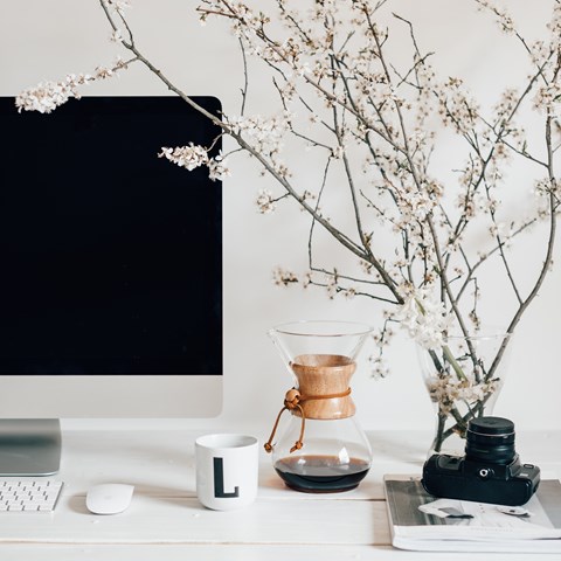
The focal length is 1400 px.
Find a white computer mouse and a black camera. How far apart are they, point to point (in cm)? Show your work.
White computer mouse: pixel (109, 498), depth ≈ 172.8 cm
Black camera: pixel (483, 468), depth ≈ 172.1 cm
Offset across the image ≈ 46.2 cm
Depth offset = 172.8 - 172.1 = 0.7 cm
Straight-line distance = √(offset across the image² + depth offset²) = √(46.2² + 0.7²) = 46.2 cm
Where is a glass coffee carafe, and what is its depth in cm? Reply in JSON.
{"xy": [320, 408], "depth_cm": 180.6}
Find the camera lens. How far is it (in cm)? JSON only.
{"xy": [490, 440], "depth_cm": 172.3}
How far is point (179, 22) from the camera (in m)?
2.117
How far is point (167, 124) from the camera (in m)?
1.890
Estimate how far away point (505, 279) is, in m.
2.133
